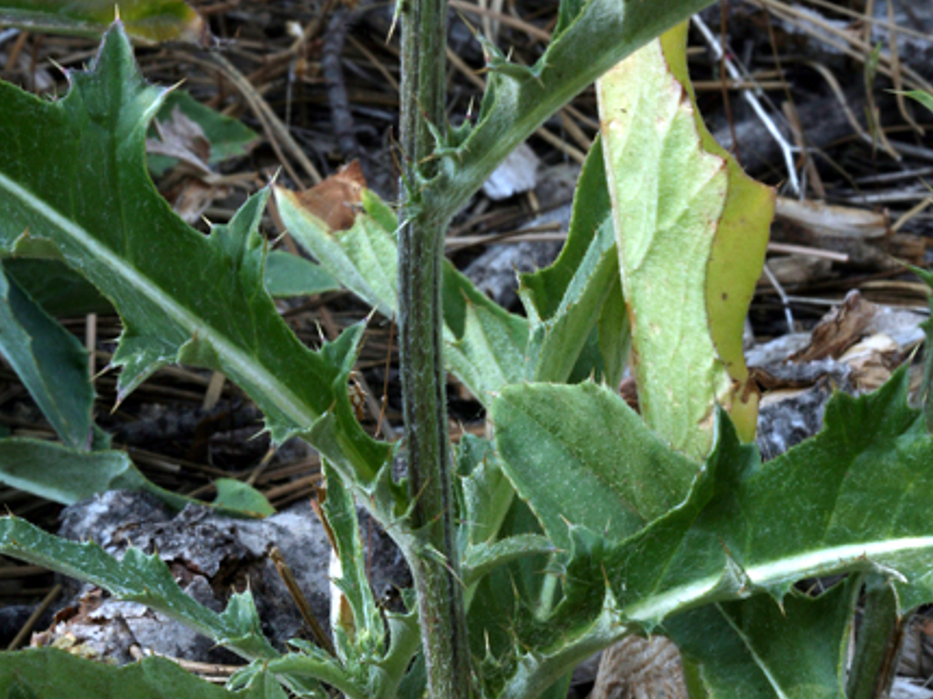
estimated depth of the curled dry leaf at (660, 129): 0.41 m
the gray rock at (209, 569) depth estimate: 0.48 m
spatial distance the curled dry leaf at (660, 129) to the gray rock at (209, 569): 0.16 m
camera proximity point (228, 439) vs point (892, 183): point (228, 439)
point (48, 1) camera depth: 0.55 m
point (714, 354) range from camera: 0.41 m
spatial distance point (48, 1) to point (714, 354): 0.24 m
3D dist point (228, 439) to point (892, 183): 0.24 m
